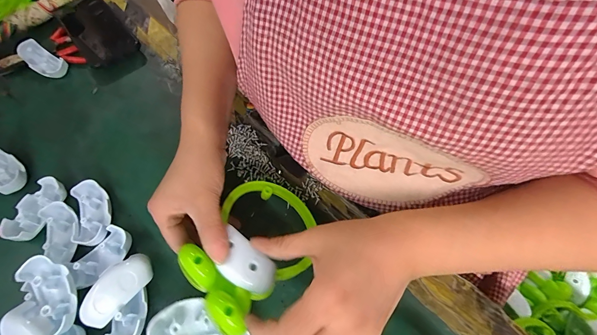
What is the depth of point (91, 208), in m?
0.299
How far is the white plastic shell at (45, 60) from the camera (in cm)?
42.9
